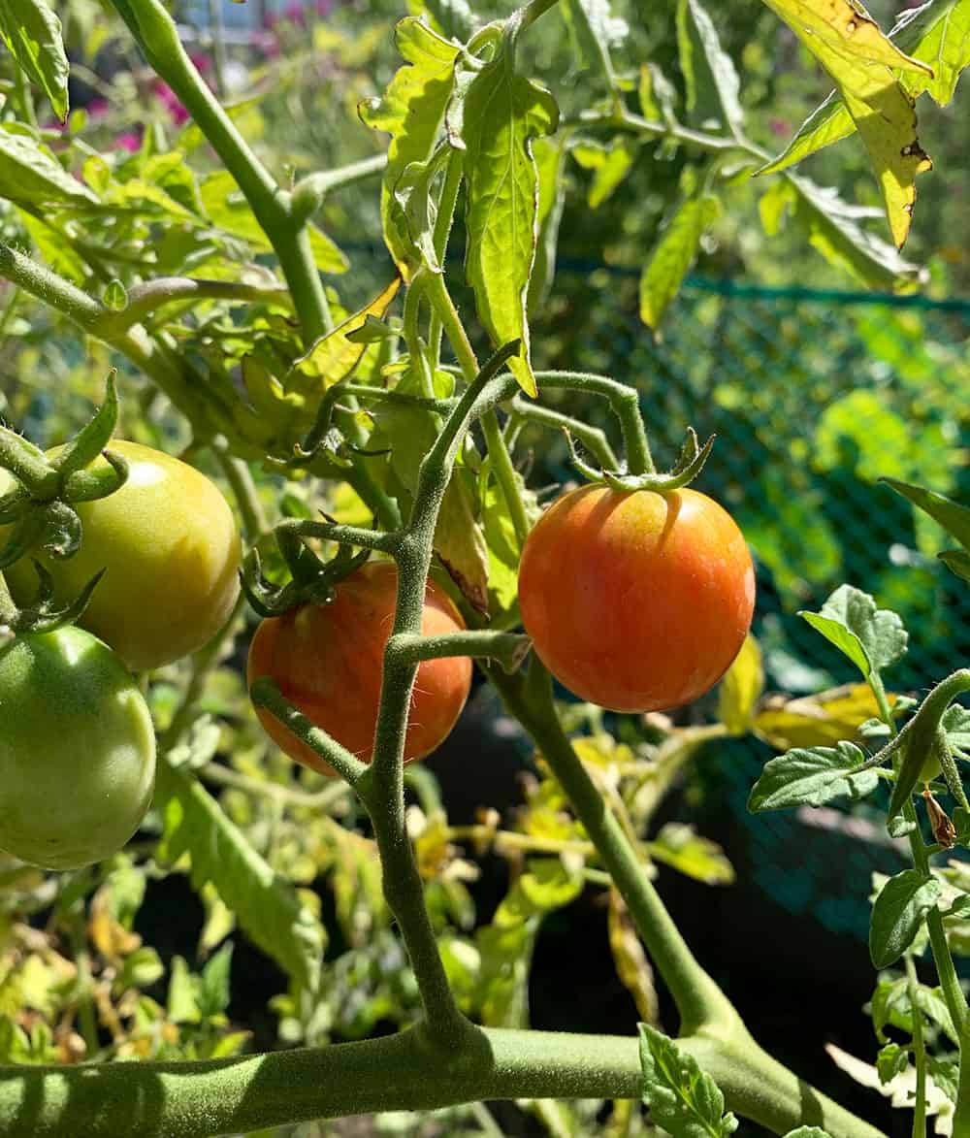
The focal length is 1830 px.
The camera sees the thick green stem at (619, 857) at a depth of 0.482 m.
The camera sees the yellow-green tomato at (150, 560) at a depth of 0.411 m.
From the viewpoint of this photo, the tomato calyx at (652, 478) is 0.439 m away.
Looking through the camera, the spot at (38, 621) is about 0.380 m away.
